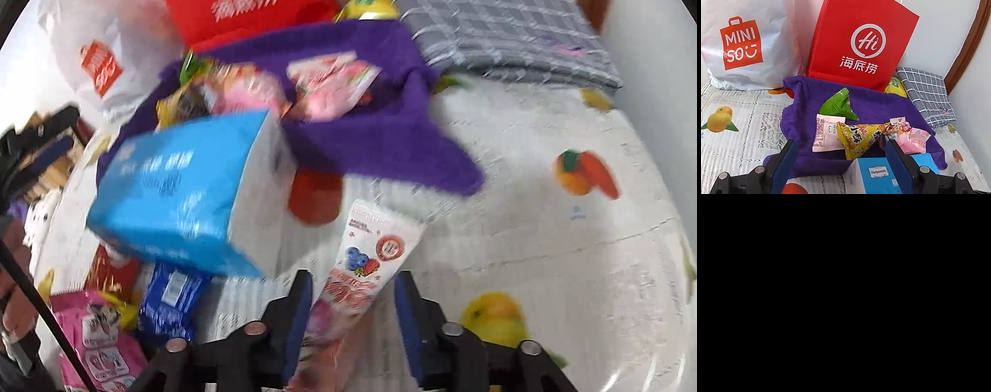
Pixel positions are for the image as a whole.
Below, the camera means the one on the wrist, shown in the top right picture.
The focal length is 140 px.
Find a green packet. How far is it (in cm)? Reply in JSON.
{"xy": [837, 104], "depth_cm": 26.1}
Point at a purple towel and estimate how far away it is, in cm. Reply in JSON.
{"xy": [874, 105], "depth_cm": 36.7}
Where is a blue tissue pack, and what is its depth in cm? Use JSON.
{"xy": [878, 190], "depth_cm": 13.4}
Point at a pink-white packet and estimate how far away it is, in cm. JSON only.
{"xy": [825, 135], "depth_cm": 22.5}
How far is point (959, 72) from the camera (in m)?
0.525
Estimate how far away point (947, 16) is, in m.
0.358
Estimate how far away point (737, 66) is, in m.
0.211
